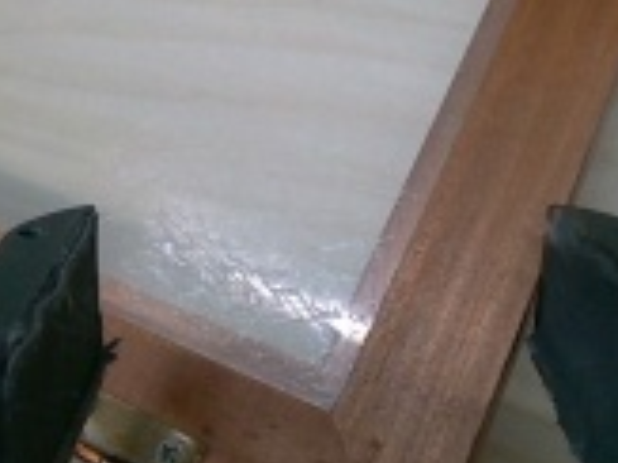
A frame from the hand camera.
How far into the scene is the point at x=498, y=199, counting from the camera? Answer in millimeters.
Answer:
113 mm.
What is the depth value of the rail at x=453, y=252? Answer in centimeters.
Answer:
11 cm.
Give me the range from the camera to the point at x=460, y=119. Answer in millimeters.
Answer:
124 mm.
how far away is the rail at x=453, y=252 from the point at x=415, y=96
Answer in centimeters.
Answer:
6 cm.
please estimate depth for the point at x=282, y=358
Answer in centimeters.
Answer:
16 cm.
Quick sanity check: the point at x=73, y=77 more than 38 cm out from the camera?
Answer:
No.
